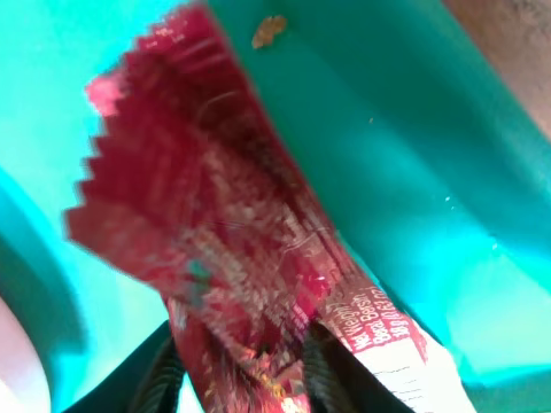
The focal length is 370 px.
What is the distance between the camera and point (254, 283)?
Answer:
80 millimetres.
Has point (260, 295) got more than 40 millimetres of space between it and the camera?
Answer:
Yes.
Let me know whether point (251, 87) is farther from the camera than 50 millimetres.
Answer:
Yes.
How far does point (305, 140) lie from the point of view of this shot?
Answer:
74 millimetres.
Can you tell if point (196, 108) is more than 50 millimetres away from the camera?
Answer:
Yes.
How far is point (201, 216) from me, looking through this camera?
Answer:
72 millimetres.
